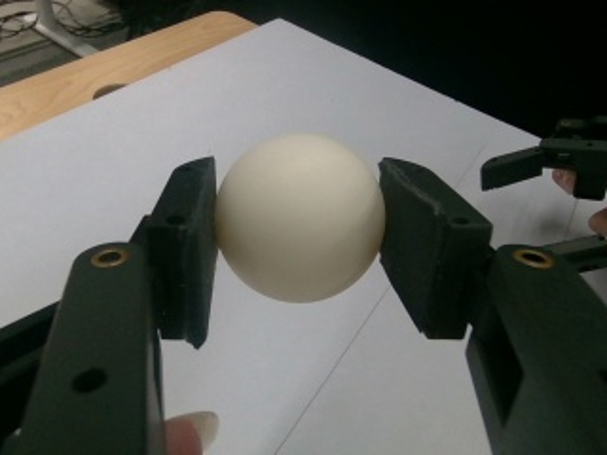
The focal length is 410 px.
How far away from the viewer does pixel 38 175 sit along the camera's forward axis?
0.284 m

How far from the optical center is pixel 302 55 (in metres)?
0.484

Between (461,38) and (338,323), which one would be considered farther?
(461,38)

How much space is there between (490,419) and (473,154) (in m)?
0.381

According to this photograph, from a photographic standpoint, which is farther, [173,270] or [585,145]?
[585,145]

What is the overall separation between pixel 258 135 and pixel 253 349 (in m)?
0.204

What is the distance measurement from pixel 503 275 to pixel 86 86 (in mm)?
442

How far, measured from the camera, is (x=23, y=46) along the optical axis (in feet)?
5.135

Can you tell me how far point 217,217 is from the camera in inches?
4.22

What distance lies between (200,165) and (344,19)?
1.250 meters

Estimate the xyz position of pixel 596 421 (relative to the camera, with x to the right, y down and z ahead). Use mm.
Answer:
(33, 22, 49)

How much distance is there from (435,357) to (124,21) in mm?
2058

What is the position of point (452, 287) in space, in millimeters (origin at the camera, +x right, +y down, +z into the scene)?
(31, 12, 88)

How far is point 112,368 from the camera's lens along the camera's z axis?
5.2cm

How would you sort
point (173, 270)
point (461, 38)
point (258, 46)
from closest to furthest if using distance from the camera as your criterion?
point (173, 270) < point (258, 46) < point (461, 38)

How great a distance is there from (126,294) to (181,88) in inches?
14.65

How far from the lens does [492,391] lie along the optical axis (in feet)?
0.241

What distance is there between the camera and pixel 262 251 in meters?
0.102

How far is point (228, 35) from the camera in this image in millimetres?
529

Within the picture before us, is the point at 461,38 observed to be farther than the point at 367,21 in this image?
No

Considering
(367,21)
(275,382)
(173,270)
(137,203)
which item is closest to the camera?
(173,270)

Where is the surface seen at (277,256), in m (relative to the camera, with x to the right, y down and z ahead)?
(-0.007, 0.007, 0.101)

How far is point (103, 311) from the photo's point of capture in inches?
2.40
